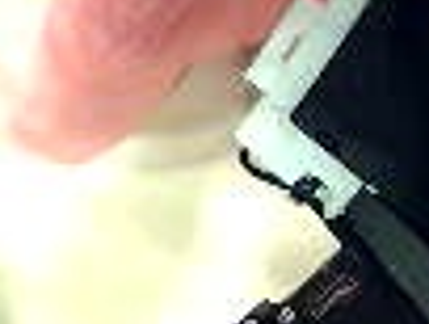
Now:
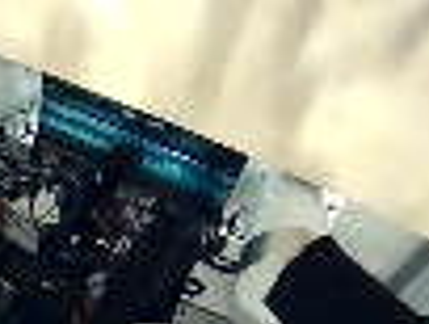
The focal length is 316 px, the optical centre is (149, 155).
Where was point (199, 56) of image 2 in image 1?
out of view
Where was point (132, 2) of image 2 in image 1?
out of view
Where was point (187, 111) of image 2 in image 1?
out of view
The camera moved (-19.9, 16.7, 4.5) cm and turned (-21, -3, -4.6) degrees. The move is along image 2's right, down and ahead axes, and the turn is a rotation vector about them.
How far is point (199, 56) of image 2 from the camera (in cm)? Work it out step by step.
Same point in image 1: out of view, so can't triangulate
Depth by eye ≈ 31.9 cm
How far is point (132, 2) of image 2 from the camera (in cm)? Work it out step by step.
Same point in image 1: out of view, so can't triangulate
Depth by eye ≈ 31.7 cm
